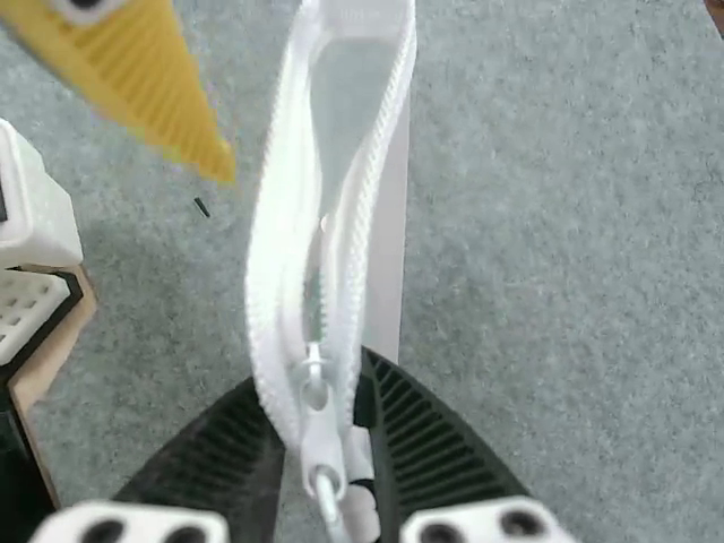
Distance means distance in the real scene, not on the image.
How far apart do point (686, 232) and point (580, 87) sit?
128mm

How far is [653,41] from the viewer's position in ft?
1.221

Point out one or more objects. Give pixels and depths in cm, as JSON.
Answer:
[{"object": "zipper slider", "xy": [312, 372], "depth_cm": 11.7}]

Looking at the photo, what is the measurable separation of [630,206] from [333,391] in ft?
1.048

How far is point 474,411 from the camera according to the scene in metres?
0.322

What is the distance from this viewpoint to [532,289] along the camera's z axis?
337mm

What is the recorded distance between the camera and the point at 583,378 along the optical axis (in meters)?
0.342

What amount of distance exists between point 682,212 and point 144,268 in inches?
14.28

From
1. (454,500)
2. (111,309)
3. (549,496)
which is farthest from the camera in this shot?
(549,496)

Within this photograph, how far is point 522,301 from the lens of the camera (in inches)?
13.18

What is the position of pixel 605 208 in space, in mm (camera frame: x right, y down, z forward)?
(172, -38, 355)

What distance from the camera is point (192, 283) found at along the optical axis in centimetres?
28.8

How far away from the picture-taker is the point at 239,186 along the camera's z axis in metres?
0.297

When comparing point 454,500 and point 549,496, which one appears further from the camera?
point 549,496

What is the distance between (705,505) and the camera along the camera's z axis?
0.358m

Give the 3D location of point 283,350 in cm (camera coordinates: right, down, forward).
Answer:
(-1.6, 1.9, 11.5)

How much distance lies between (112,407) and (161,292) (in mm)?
66

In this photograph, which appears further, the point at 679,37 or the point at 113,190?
the point at 679,37
